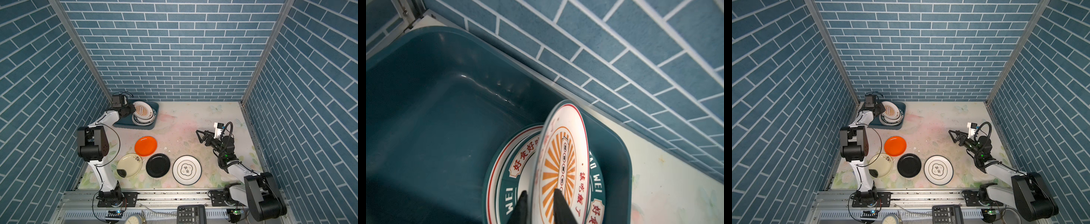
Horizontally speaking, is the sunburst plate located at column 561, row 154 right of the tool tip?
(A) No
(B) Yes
B
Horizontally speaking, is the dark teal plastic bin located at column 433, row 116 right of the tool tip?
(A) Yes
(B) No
B
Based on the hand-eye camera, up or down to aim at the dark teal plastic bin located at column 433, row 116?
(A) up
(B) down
A
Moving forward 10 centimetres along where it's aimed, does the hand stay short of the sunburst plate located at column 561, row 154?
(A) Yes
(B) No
B
